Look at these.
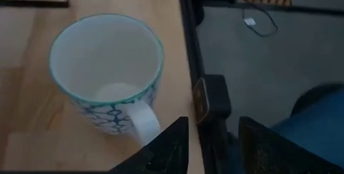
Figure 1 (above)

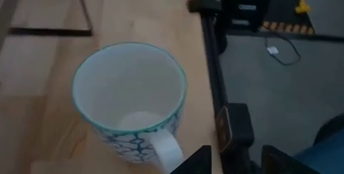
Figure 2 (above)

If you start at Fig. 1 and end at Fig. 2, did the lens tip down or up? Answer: up
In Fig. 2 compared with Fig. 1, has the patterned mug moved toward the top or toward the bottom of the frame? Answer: toward the bottom
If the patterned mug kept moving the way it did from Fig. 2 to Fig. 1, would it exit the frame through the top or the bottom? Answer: the top
